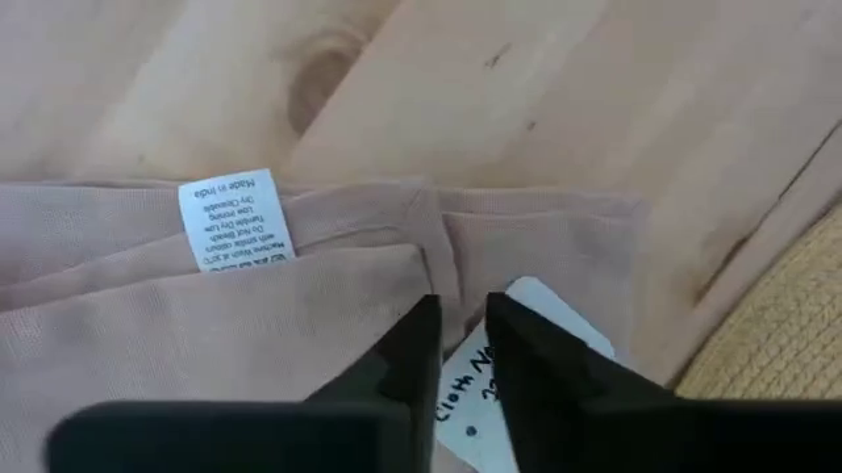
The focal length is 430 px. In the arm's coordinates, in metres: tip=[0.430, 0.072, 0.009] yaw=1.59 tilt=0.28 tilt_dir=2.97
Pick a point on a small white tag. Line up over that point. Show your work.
Small white tag: pixel (232, 214)
Spot straight below the gripper: (461, 311)
Gap right in the picture ≈ -0.061 m
Gap up in the picture ≈ 0.025 m
Picture right, in the arm's axes = (cos(yaw), sin(yaw)) = (cos(1.59), sin(1.59)) = (-0.019, 1.000)
Picture up, in the arm's axes = (-sin(yaw), cos(yaw)) = (-1.000, -0.019)
Move = gap right × picture right + gap up × picture up = -0.061 × (-0.019, 1.000) + 0.025 × (-1.000, -0.019) = (-0.024, -0.061) m
Goal = tip + move = (0.430, 0.072) + (-0.024, -0.061) = (0.406, 0.011) m
Distance to move = √((-0.024)² + (-0.061)²) = 0.066 m
Lined up before moving (within 0.02 m)? 0.066 ≥ 0.02, so no
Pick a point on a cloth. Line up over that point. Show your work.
Cloth: pixel (129, 327)
Spot straight below the gripper: (461, 311)
Gap right in the picture ≈ -0.088 m
Gap up in the picture ≈ -0.004 m
Picture right, in the arm's axes = (cos(yaw), sin(yaw)) = (cos(1.59), sin(1.59)) = (-0.019, 1.000)
Picture up, in the arm's axes = (-sin(yaw), cos(yaw)) = (-1.000, -0.019)
Move = gap right × picture right + gap up × picture up = -0.088 × (-0.019, 1.000) + (-0.004) × (-1.000, -0.019) = (0.006, -0.088) m
Goal = tip + move = (0.430, 0.072) + (0.006, -0.088) = (0.436, -0.016) m
Distance to move = √(0.006² + (-0.088)²) = 0.088 m
Lined up before moving (within 0.02 m)? 0.088 ≥ 0.02, so no
